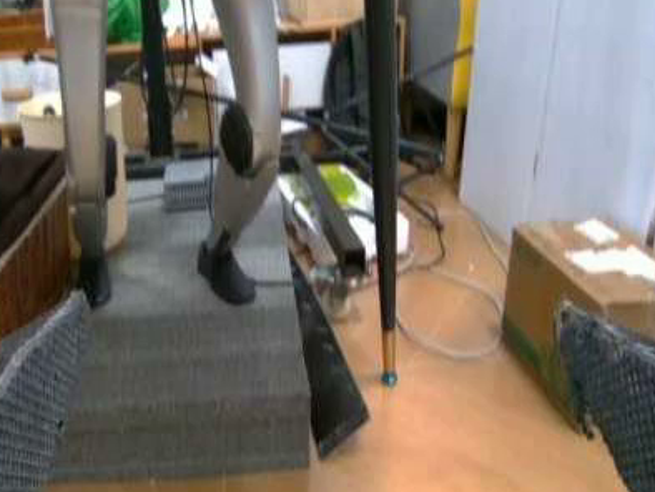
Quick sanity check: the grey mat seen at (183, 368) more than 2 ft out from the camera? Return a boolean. True
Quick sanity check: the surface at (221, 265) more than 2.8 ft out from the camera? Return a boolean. True
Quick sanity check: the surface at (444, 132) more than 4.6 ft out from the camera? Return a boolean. True
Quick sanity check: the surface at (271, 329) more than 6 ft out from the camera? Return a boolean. False
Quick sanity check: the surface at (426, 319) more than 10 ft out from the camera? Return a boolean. False
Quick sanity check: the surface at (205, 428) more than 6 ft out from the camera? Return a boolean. False
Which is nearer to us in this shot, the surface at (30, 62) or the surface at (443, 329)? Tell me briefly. The surface at (443, 329).
